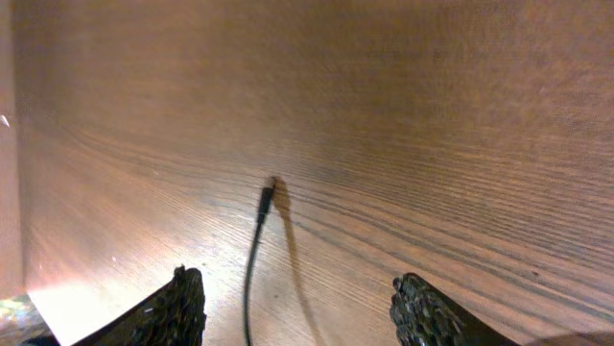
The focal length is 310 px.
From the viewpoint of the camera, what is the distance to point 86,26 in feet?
1.327

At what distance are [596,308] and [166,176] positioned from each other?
31.3 centimetres

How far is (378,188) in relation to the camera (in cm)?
17.2

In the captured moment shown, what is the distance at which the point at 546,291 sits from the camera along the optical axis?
0.129 meters

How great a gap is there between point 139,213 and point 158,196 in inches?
1.96

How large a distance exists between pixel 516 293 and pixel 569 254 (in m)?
0.027

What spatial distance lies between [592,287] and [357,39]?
0.155m

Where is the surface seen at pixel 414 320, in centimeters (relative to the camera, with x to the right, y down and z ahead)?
(3.0, 4.0, 8.3)

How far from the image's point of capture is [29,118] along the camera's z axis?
1.960 ft

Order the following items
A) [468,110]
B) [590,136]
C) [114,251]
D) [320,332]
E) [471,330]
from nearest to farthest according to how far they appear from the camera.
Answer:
1. [471,330]
2. [590,136]
3. [468,110]
4. [320,332]
5. [114,251]

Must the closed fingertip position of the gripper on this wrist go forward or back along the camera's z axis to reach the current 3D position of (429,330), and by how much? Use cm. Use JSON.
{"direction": "back", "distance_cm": 2.0}

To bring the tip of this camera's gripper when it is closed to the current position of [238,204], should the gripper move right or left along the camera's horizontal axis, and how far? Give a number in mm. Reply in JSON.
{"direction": "left", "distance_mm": 51}

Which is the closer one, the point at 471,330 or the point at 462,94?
the point at 471,330

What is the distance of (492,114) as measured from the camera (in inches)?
5.39

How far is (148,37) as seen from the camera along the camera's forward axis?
312mm

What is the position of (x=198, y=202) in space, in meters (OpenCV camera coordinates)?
(-0.094, 0.027, 0.275)

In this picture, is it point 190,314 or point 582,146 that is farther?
point 582,146

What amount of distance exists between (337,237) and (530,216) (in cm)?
9.8

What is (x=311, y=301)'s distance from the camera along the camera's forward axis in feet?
0.673

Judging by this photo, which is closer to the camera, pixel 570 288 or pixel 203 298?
pixel 203 298

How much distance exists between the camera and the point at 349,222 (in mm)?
184

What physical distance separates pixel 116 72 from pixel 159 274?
0.234m

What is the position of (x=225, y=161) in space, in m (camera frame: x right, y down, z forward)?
(-0.062, -0.008, 0.249)

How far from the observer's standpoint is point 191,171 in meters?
0.279

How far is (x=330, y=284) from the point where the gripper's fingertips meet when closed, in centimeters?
10.8

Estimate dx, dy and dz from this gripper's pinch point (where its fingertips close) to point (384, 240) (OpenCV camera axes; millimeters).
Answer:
(44, 3, 77)

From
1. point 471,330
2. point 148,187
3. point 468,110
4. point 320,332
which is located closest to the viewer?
point 471,330
